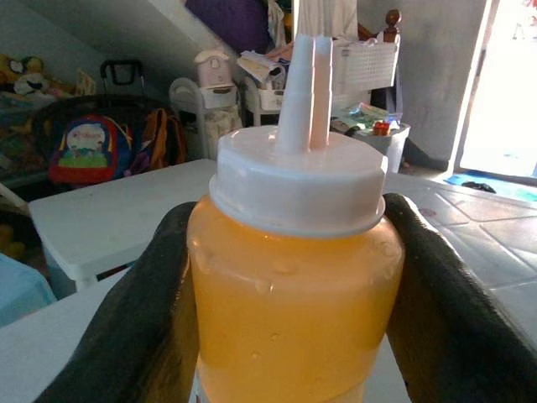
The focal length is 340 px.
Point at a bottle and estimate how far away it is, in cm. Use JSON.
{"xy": [297, 255], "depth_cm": 6.1}
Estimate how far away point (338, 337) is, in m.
0.067
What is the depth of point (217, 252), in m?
0.063
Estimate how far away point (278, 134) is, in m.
0.065
